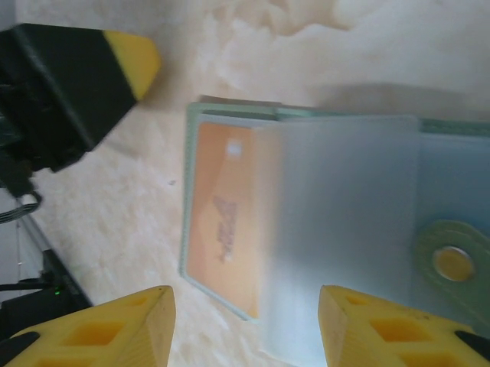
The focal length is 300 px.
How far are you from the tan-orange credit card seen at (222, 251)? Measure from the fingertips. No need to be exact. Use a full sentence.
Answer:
The straight-line distance between the gripper tips and the tan-orange credit card is 7 centimetres.
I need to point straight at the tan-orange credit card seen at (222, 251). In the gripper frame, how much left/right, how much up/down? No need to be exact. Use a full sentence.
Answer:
The gripper should go 1 centimetre to the left and 3 centimetres down.
